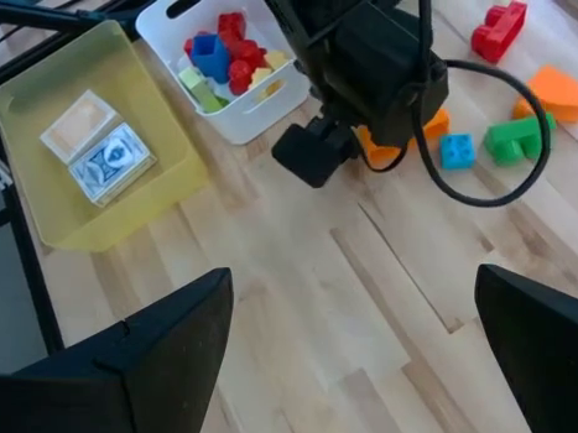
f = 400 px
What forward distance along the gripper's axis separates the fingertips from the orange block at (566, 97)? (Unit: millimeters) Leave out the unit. 331
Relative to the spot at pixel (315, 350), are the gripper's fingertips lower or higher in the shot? higher
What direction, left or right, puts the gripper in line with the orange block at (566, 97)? right
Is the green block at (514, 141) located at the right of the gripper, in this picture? yep
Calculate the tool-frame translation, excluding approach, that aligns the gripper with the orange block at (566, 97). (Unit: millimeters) right 235 and up 29
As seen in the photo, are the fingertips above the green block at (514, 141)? nope
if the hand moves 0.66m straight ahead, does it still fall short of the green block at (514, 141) nope
